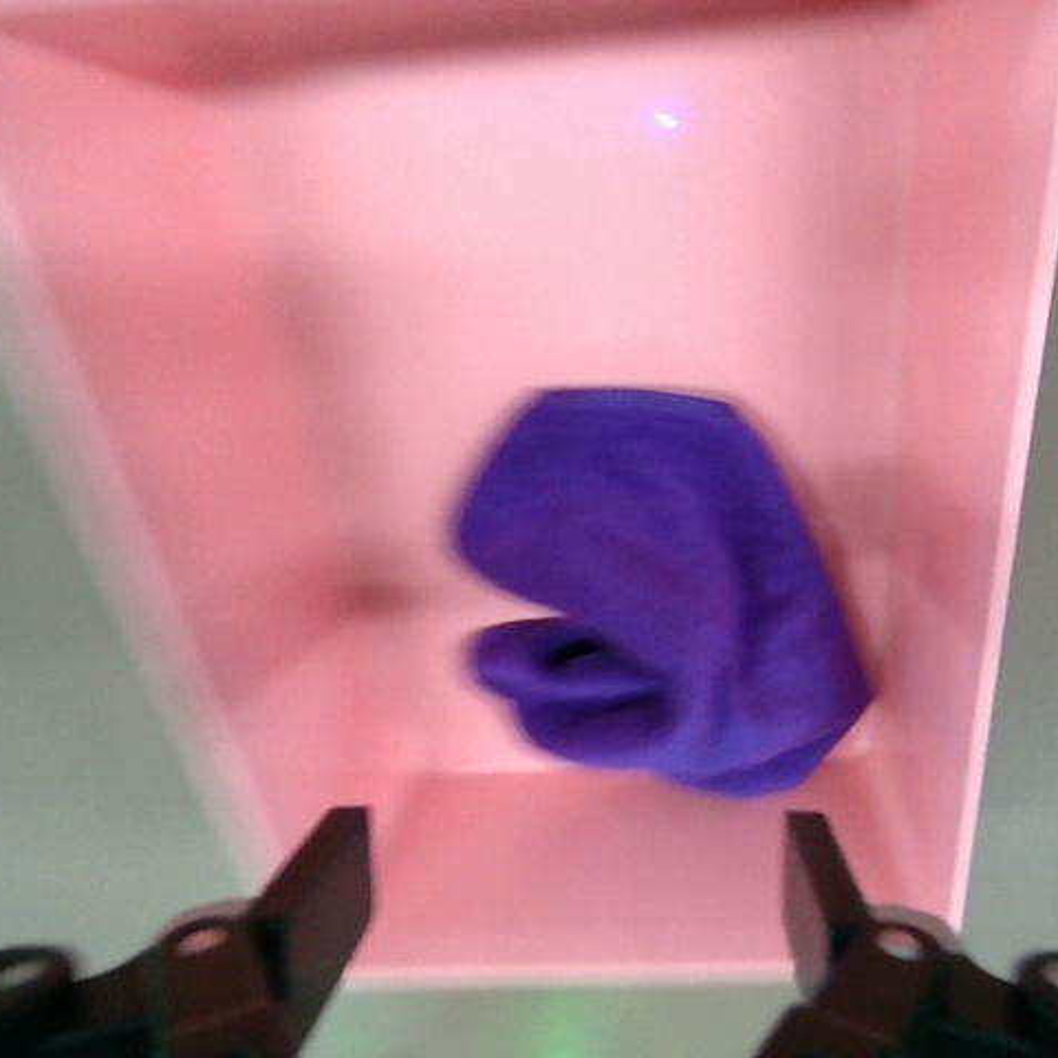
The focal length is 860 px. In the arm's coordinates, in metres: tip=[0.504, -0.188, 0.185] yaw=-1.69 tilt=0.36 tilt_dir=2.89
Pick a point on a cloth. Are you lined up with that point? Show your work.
Cloth: pixel (668, 587)
Spot straight below the gripper: (630, 482)
Gap right in the picture ≈ 0.015 m
Gap up in the picture ≈ -0.024 m
Picture right, in the arm's axes = (cos(yaw), sin(yaw)) = (cos(-1.69), sin(-1.69)) = (-0.119, -0.993)
Picture up, in the arm's axes = (-sin(yaw), cos(yaw)) = (0.993, -0.119)
Move = gap right × picture right + gap up × picture up = 0.015 × (-0.119, -0.993) + (-0.024) × (0.993, -0.119) = (-0.026, -0.012) m
Target = tip + move = (0.504, -0.188) + (-0.026, -0.012) = (0.478, -0.200) m
Distance to move = √((-0.026)² + (-0.012)²) = 0.029 m
Lined up (within 0.02 m)? 0.029 ≥ 0.02, so no
